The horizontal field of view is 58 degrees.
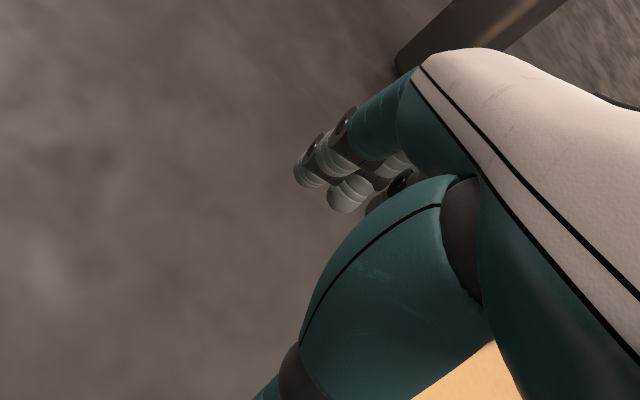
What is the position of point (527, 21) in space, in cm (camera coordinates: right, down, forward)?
(15.8, -13.6, 43.5)

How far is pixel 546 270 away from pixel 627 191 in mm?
13

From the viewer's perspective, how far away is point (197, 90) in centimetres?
37.2

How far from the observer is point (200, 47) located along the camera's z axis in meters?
0.391

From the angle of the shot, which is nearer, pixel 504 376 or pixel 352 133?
pixel 352 133

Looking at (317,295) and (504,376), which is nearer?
(317,295)

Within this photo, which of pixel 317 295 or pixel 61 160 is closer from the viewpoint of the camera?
pixel 317 295

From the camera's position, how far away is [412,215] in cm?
9.2

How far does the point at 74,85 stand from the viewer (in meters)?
0.322

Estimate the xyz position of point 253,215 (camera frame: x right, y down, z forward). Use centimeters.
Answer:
(-4.1, 1.0, 35.4)

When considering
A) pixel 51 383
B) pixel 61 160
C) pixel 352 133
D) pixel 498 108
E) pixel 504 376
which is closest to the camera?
pixel 498 108

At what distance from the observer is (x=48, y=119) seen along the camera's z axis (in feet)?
0.998

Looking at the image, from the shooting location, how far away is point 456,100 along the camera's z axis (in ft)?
0.354

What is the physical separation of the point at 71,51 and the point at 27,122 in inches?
2.26

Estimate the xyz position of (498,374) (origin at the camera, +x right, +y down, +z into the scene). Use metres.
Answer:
(0.118, 0.116, 0.380)

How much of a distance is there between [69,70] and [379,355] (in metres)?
0.292

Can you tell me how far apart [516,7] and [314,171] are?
292 mm

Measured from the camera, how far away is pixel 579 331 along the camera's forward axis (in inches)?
2.42

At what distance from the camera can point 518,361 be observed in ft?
0.242

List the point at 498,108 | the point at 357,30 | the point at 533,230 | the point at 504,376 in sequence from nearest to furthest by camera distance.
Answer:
the point at 533,230, the point at 498,108, the point at 504,376, the point at 357,30

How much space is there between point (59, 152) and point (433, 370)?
261 millimetres

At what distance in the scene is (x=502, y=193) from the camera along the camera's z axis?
7.9 centimetres

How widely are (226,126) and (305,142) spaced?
62mm
